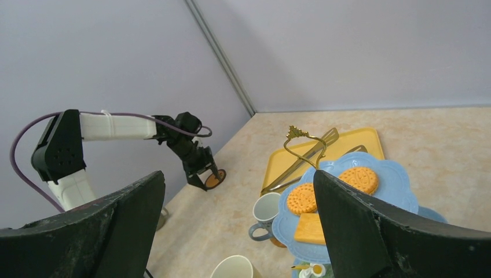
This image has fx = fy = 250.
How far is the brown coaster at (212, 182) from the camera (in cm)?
81.0
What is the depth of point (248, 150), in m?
0.900
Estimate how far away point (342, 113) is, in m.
0.799
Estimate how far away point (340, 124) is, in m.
0.758
